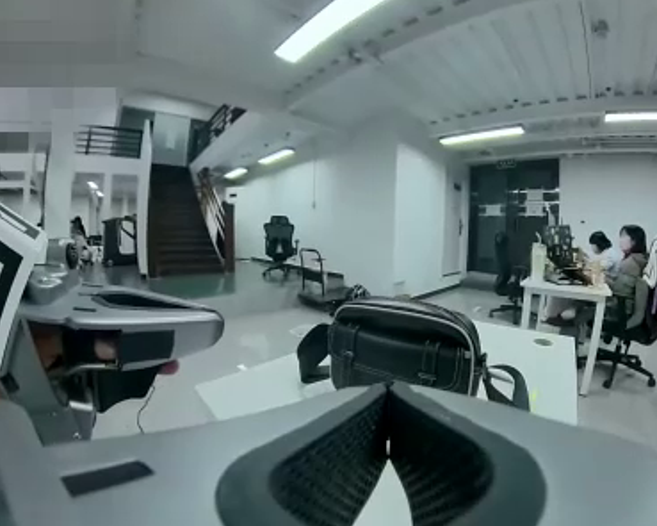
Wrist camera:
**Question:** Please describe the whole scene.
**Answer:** This is a large indoor workspace with white walls, ceiling lights and a staircase toward the left. A black bag with a strap sits on a white table in front of the camera. On the right, people sit at a white desk with equipment on it.

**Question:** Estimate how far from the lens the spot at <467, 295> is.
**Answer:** Roughly 13.6 ft

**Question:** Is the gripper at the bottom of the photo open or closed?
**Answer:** The gripper looks closed, with the tips of its two fingers together.

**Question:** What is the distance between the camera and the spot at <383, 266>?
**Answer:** Roughly 12.1 ft

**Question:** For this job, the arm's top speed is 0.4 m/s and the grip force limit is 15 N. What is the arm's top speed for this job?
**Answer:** The arm's top speed is 0.4 m/s.

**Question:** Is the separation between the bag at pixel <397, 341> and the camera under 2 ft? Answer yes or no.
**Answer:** Yes

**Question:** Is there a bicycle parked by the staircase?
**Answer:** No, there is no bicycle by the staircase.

